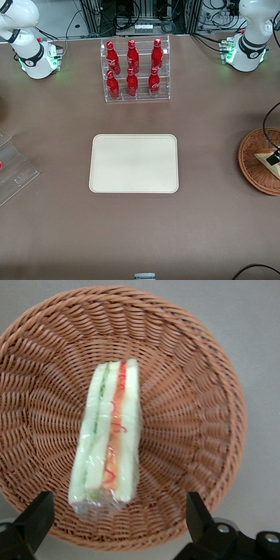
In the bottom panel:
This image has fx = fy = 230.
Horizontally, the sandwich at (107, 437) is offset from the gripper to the left.
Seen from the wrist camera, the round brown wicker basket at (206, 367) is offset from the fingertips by 82 mm to the right.
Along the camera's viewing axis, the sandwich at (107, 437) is 196 mm out.
